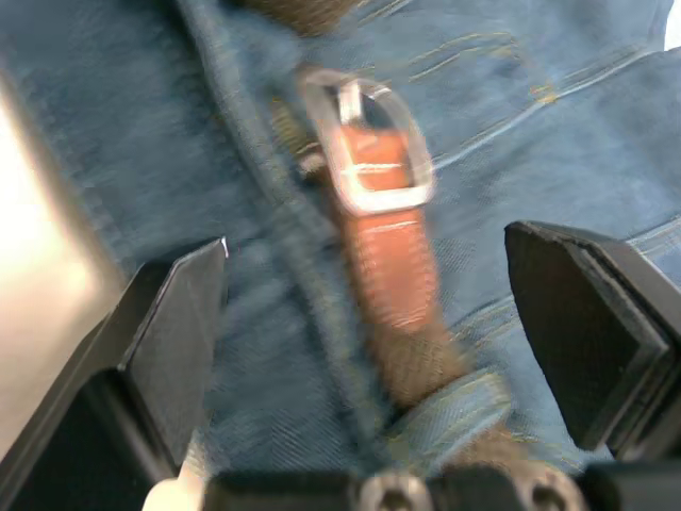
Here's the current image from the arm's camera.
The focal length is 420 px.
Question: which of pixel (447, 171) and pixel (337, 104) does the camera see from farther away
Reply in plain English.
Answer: I think pixel (447, 171).

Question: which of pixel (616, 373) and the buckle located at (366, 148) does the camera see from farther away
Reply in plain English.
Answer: I think the buckle located at (366, 148).

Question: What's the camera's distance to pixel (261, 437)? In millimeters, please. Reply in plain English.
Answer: It's roughly 106 millimetres from the lens.

